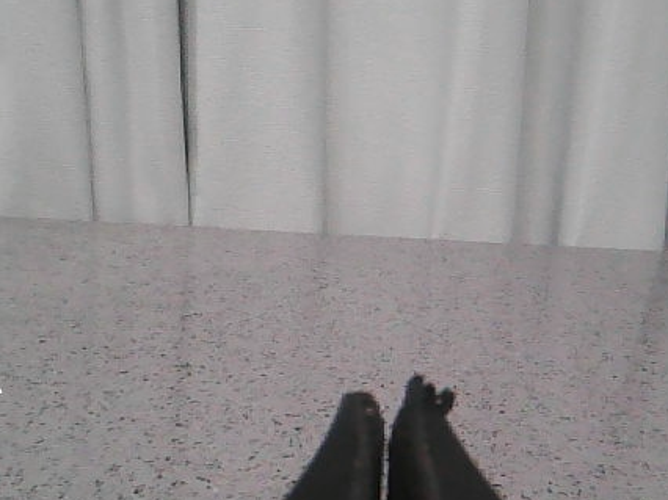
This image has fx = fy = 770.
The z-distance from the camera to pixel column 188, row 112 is 60.6 cm.
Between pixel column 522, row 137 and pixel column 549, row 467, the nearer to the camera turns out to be pixel column 549, row 467.
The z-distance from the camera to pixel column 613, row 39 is 58.4 cm.
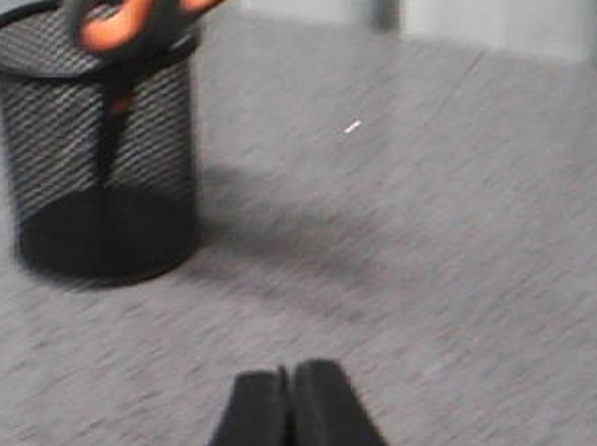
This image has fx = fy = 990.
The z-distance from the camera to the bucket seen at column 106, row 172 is 38.6 cm.
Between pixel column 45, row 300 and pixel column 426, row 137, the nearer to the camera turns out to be pixel column 45, row 300.
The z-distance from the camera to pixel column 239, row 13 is 68.4 cm.
